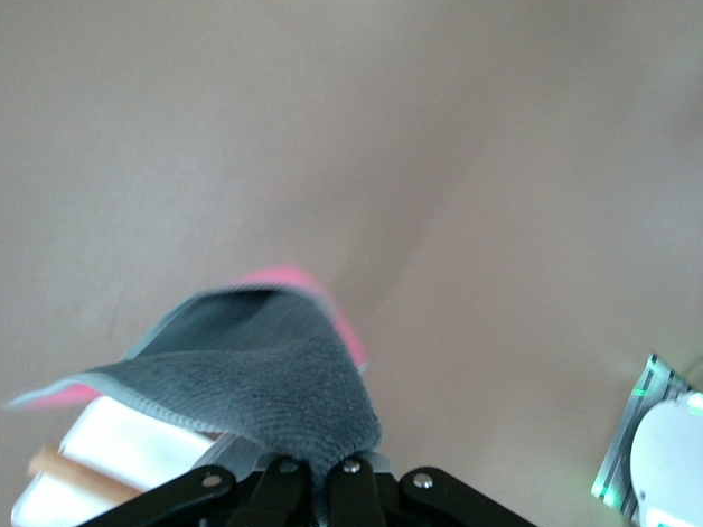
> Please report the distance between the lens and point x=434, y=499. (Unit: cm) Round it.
10 centimetres, roughly.
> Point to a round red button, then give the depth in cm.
This photo doesn't show any round red button.
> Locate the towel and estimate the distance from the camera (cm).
x=253, y=370, 14 centimetres
